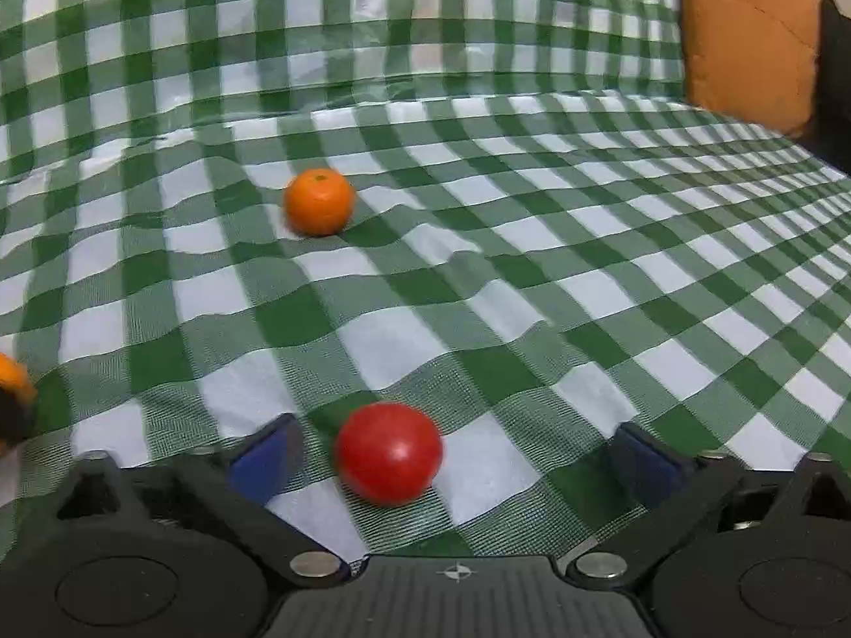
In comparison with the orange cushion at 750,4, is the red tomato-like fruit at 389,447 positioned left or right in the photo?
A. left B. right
A
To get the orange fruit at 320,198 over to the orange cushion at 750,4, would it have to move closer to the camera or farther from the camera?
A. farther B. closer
A
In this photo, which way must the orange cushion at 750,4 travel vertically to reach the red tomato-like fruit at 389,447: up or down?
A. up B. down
B
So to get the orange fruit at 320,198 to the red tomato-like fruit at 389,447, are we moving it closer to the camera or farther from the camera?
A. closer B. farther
A
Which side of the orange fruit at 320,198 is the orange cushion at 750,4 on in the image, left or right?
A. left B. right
B
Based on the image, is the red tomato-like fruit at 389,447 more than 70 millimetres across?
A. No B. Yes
A
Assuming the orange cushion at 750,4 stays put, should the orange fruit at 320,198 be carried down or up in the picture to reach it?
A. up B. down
A
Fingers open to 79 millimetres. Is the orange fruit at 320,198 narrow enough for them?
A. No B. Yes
B
